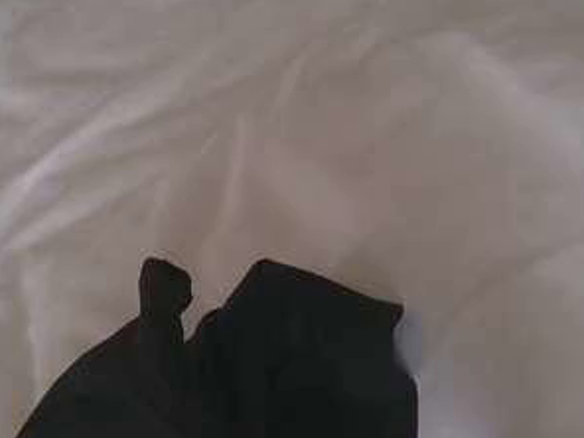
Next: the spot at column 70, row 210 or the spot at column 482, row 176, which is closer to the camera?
spot at column 482, row 176
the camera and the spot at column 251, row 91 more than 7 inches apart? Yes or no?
yes
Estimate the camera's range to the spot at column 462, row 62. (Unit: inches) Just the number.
12.4
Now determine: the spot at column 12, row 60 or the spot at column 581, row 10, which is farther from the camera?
spot at column 12, row 60
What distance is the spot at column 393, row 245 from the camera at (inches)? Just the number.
10.9
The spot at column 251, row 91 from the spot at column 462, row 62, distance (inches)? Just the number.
5.4
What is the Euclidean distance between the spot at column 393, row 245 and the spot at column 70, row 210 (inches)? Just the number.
9.2
